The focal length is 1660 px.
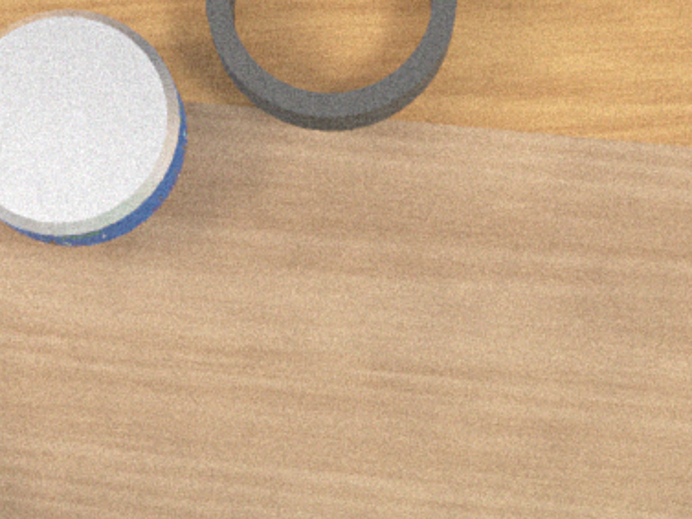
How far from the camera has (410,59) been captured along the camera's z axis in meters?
0.61

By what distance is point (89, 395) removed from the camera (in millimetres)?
618

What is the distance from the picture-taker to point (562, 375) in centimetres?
61.7

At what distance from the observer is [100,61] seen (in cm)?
60.1

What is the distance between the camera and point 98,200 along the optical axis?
0.59 metres

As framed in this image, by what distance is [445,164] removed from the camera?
62.9 cm

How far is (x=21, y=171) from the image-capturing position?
0.59m
